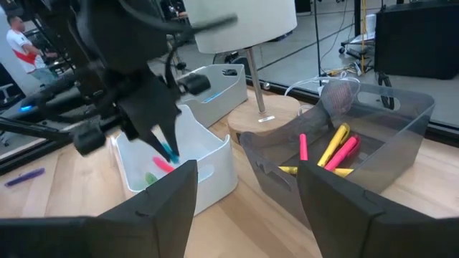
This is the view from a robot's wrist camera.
Looking at the image, how far left or right of the fingertips is the white tray at [214, 164]? Report lengths in cm. Round it. Just the number. Positive means right. -3
I need the approach-axis distance from the fingertips to the white tray at [214, 164]. Report lengths in cm. Round it. Just the number. 16
